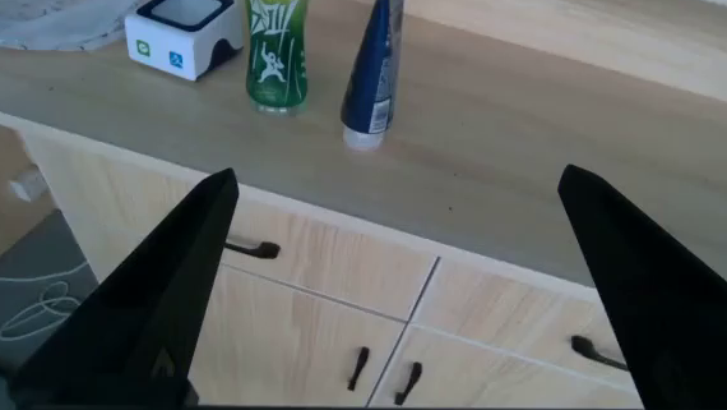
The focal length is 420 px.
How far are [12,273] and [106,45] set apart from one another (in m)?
1.238

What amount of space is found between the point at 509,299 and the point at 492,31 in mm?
491

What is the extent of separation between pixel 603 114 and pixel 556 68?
0.370 ft

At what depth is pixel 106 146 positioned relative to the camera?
1.390ft

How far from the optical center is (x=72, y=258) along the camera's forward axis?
55.87 inches

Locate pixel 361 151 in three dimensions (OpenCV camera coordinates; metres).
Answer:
(-0.002, -0.059, 0.465)

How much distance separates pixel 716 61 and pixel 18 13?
1.039 m

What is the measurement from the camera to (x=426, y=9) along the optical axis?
712 mm

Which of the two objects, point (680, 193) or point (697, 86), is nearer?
point (680, 193)

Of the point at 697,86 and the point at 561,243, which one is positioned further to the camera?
the point at 697,86

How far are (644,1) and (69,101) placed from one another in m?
0.796

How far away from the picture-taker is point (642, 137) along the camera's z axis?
1.890 ft

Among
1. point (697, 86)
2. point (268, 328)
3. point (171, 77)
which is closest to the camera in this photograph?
point (171, 77)

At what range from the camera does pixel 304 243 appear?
43.3 centimetres

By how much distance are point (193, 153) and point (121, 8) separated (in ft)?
0.870

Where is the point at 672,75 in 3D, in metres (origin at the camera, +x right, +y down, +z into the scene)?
(0.523, -0.218, 0.689)

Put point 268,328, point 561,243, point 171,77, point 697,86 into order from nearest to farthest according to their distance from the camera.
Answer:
1. point 561,243
2. point 171,77
3. point 268,328
4. point 697,86

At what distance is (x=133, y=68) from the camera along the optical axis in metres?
0.512

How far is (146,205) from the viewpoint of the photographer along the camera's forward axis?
45.1cm

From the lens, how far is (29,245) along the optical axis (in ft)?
4.702

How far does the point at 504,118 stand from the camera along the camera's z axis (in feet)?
1.801

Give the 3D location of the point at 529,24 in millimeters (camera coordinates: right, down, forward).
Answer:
(282, -305, 695)

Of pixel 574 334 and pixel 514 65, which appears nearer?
pixel 574 334
